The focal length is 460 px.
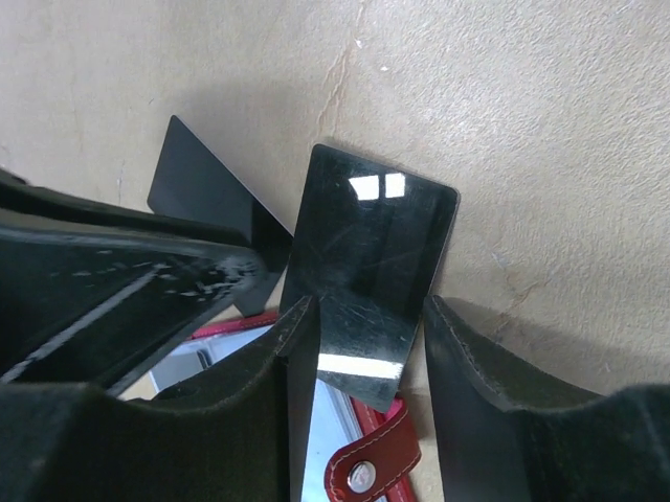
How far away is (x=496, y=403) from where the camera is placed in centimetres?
6.2

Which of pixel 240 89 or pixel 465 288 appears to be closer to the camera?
pixel 465 288

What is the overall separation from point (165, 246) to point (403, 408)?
9.5 centimetres

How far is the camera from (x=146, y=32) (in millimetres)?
202

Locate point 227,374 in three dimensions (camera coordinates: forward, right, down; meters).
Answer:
(0.085, -0.019, 0.023)

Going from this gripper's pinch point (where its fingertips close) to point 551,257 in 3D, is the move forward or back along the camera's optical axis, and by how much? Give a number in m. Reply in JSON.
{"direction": "back", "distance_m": 0.027}

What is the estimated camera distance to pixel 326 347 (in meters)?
0.164

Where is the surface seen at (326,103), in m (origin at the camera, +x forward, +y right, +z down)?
(0.155, -0.003, -0.050)

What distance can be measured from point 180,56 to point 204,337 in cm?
12.5

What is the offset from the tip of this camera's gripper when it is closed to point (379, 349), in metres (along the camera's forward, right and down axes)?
(0.003, 0.003, 0.016)

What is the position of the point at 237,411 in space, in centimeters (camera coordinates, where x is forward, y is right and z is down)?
(6.2, -1.3, 2.2)

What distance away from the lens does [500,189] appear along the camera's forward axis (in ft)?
0.415

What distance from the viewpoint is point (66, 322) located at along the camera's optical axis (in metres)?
0.138

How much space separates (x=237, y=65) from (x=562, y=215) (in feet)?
0.421

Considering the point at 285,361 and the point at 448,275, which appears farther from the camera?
the point at 448,275

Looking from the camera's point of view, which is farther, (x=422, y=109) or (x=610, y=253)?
(x=422, y=109)

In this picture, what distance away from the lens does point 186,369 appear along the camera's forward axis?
236 millimetres

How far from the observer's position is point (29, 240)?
12.7 cm

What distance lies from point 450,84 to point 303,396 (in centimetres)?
9.4

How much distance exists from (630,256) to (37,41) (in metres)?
0.299

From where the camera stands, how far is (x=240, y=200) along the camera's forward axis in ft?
0.632

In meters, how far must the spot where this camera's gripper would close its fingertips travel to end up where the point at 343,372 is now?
0.030

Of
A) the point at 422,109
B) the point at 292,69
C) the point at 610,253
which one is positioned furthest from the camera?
the point at 292,69

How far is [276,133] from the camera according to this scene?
172 millimetres

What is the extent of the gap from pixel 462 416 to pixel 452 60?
0.096 m

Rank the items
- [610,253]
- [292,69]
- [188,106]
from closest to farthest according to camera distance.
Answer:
[610,253] → [292,69] → [188,106]

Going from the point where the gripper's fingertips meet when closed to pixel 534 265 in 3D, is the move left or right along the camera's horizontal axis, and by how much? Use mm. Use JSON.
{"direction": "right", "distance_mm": 45}
